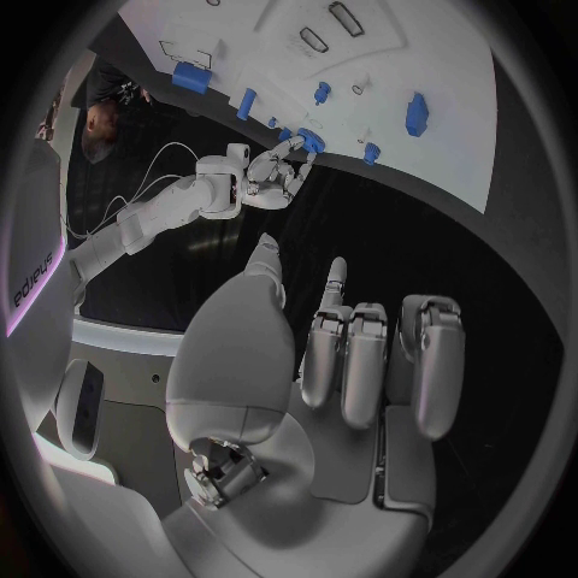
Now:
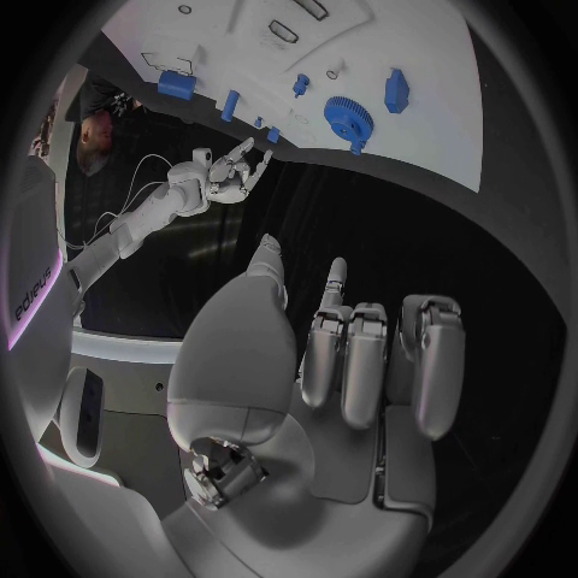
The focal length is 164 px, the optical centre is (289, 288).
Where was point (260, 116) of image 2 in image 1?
[274, 116]
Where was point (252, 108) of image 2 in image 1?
[267, 109]
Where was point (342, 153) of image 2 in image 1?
[353, 160]
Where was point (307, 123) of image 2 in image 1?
[322, 128]
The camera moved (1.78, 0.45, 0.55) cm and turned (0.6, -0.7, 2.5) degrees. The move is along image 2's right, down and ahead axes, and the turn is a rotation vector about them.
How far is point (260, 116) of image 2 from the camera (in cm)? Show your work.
In image 1: (274, 116)
Lens distortion: too large to triangulate
Depth ≈ 22.1 cm
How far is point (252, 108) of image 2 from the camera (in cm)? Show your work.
In image 1: (267, 109)
Lens distortion: too large to triangulate
Depth ≈ 20.4 cm
